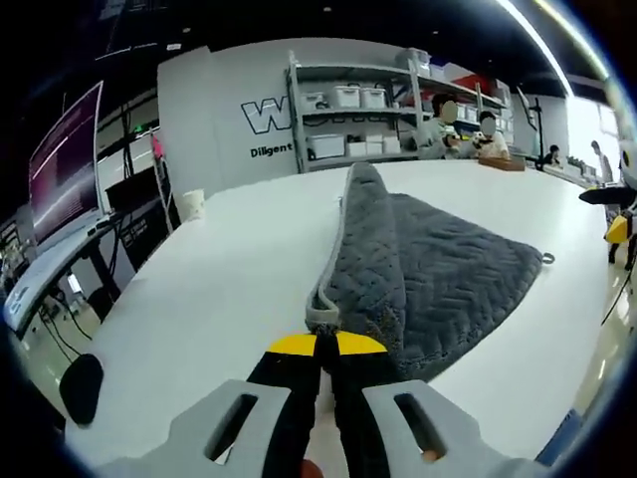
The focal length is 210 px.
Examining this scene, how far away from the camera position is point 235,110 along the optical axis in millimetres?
2096

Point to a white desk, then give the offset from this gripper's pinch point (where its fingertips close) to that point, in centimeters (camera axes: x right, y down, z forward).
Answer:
[219,269], offset (-15.0, -0.5, 16.1)

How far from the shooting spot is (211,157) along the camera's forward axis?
218.2cm

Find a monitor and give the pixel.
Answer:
(66, 164)

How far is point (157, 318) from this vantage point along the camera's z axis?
190mm

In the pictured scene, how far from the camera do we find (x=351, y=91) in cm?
181.6

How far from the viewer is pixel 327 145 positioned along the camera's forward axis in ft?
7.453

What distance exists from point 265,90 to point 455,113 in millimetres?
2178

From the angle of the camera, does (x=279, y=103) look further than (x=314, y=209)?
Yes

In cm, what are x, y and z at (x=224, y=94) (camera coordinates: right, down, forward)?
(-121.0, -178.5, 194.8)

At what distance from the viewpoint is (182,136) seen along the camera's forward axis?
1919 millimetres

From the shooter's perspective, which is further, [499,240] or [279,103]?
[279,103]

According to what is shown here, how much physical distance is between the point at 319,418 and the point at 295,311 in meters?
0.111

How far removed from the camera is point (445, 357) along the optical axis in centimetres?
11.7

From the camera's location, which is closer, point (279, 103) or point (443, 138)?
point (443, 138)

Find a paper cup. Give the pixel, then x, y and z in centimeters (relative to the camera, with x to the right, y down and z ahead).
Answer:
(193,203), at (-38.7, -10.5, 54.4)

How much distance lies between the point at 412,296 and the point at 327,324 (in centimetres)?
11.1

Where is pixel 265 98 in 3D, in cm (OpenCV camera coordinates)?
(-71.8, -176.4, 215.5)

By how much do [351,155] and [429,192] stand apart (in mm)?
2062

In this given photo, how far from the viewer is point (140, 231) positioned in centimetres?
158.8
